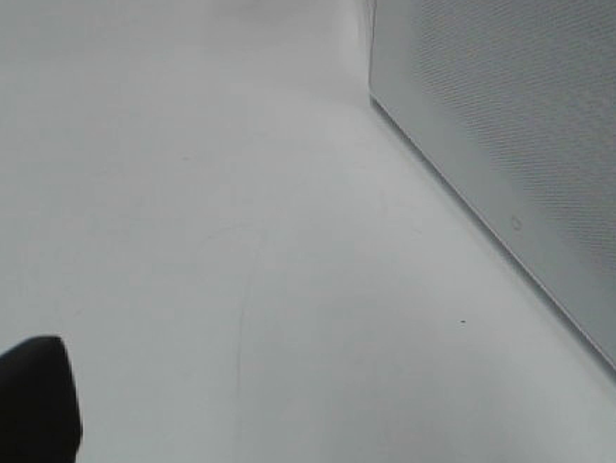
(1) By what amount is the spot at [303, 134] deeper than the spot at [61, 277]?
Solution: 82 millimeters
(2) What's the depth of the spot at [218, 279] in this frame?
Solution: 437 millimeters
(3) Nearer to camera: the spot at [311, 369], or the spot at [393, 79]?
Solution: The spot at [311, 369]
